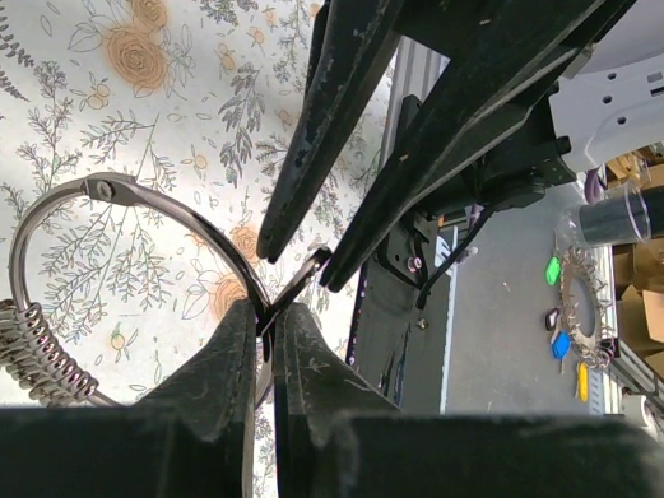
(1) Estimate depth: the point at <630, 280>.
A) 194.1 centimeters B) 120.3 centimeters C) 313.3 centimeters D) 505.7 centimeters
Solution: C
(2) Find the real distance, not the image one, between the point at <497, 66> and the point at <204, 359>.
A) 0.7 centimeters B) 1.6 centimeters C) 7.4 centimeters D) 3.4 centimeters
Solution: C
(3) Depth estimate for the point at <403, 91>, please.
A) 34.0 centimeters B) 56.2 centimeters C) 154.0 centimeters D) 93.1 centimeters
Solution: B
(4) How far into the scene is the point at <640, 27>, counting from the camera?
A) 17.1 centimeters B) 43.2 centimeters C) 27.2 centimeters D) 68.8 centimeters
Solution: B
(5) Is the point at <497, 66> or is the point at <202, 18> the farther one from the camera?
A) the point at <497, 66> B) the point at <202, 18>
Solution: B
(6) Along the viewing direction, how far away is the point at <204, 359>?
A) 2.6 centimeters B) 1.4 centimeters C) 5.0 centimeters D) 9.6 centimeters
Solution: D
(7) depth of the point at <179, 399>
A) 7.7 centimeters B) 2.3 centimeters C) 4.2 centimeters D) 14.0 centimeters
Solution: A
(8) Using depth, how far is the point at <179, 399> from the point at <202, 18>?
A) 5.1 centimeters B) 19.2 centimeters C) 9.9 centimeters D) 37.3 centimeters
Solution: D
